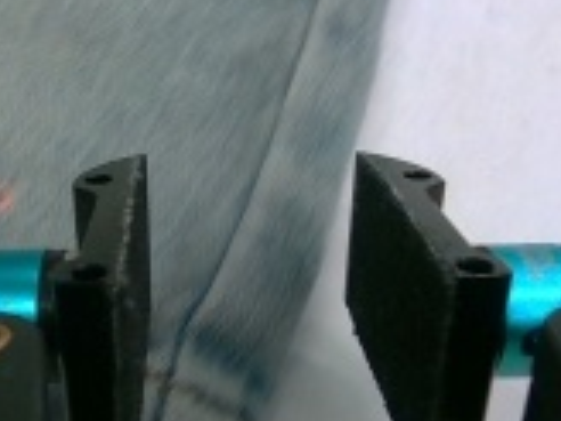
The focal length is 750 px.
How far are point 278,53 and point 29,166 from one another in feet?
0.174

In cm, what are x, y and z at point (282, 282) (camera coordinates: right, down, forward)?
(0.0, 1.2, 12.2)

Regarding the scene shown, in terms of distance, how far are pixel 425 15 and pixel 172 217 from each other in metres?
0.072

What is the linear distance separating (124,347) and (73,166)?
0.206 feet

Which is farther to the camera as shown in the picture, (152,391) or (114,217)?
(152,391)

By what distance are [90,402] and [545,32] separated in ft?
0.405

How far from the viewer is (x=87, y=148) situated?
0.135 metres

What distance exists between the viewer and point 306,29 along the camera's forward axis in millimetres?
153

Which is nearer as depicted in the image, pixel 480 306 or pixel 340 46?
pixel 480 306

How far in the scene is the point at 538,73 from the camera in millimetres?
154

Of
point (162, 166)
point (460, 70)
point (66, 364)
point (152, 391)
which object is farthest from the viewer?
point (460, 70)

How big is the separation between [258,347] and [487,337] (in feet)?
0.146

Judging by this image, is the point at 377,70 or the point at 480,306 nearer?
the point at 480,306

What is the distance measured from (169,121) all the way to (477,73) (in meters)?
0.061

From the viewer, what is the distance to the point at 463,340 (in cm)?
7.9

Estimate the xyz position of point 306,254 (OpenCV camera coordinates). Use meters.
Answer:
(0.004, 0.008, 0.126)

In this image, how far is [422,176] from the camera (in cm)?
10.5

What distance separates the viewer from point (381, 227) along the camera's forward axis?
3.81 inches

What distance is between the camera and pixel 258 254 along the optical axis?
124 millimetres

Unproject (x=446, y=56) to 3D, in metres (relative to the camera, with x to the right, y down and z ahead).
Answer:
(0.032, -0.030, 0.155)

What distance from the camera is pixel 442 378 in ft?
0.263

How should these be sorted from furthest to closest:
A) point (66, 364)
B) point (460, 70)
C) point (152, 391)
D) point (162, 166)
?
1. point (460, 70)
2. point (162, 166)
3. point (152, 391)
4. point (66, 364)

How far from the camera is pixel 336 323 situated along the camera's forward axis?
0.123 meters
